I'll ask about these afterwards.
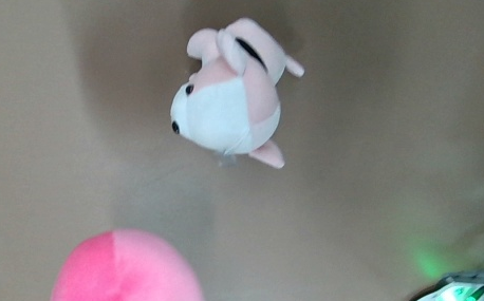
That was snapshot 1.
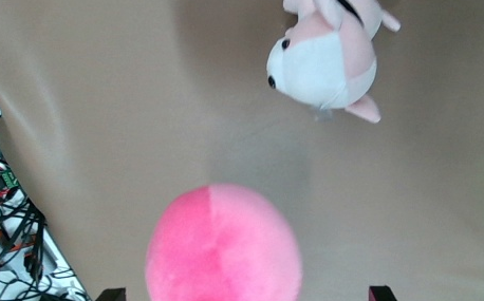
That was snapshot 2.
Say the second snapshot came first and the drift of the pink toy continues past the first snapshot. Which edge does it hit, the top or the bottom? The bottom
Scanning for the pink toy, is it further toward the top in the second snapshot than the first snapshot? Yes
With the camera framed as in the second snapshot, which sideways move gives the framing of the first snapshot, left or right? Right
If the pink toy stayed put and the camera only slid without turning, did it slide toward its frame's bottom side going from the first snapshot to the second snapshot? Yes
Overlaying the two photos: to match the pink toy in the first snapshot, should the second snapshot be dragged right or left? Left
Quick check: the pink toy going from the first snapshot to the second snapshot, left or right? Right
